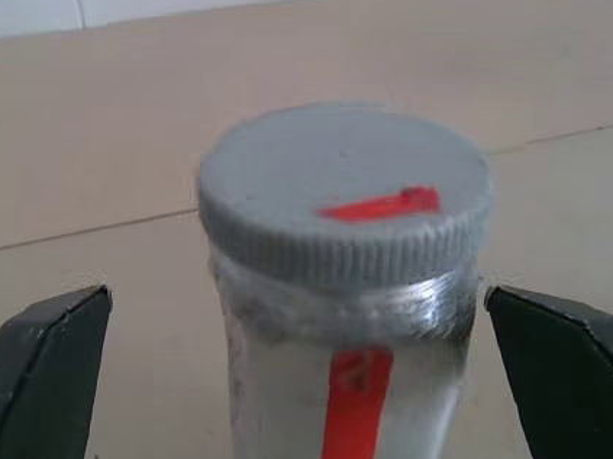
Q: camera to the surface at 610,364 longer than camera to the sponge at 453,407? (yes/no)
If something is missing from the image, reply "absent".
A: absent
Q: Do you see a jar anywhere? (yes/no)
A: yes
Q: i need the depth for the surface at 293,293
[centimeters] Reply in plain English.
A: Somewhere near 8.3cm.
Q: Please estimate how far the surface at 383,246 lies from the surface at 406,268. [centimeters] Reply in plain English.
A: I get 0.6cm.
